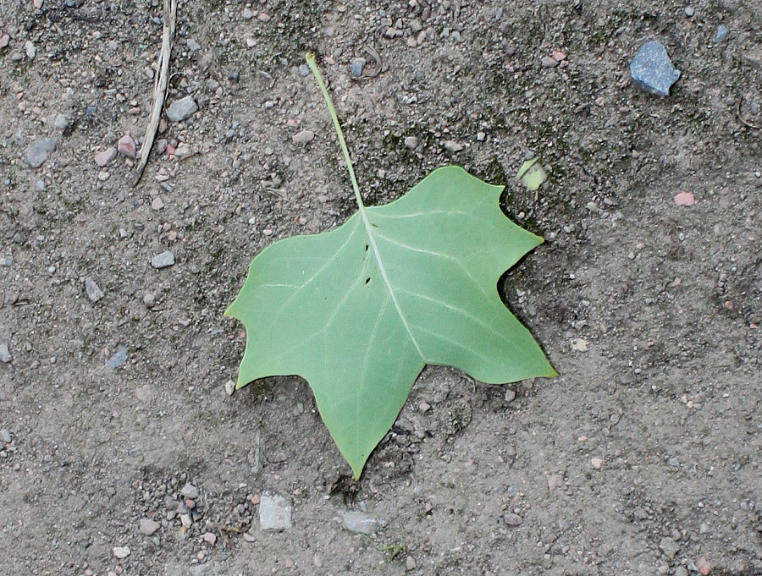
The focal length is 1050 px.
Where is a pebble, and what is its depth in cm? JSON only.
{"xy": [653, 69], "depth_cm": 41.4}
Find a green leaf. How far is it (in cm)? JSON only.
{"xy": [388, 301], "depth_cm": 40.3}
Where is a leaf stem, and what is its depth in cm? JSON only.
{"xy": [338, 128], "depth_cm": 42.4}
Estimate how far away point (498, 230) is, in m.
0.403
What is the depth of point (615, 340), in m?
0.409
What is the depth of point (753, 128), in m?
0.408
